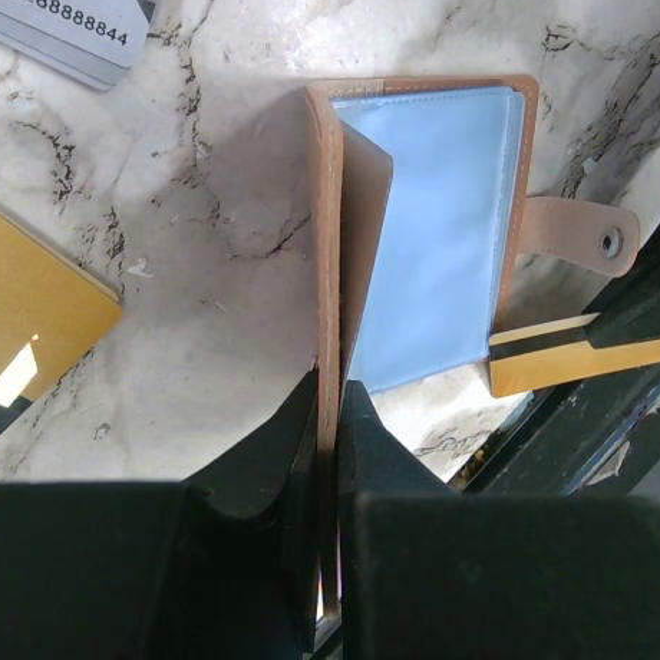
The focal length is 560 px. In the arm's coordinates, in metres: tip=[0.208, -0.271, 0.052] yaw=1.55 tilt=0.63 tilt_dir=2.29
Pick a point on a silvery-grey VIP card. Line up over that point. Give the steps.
Silvery-grey VIP card: pixel (82, 22)
Where the gripper would land: (277, 333)
Offset right in the picture ≈ -0.041 m
Offset up in the picture ≈ 0.088 m
Picture right, in the arm's axes = (cos(yaw), sin(yaw)) = (cos(1.55), sin(1.55)) = (0.021, 1.000)
Picture up, in the arm's axes = (-sin(yaw), cos(yaw)) = (-1.000, 0.021)
Move = offset right × picture right + offset up × picture up = -0.041 × (0.021, 1.000) + 0.088 × (-1.000, 0.021) = (-0.089, -0.039) m
Goal = tip + move = (0.208, -0.271) + (-0.089, -0.039) = (0.119, -0.310) m
Distance to move = √((-0.089)² + (-0.039)²) = 0.097 m
Lined up before moving (within 0.02 m)? 0.097 ≥ 0.02, so no
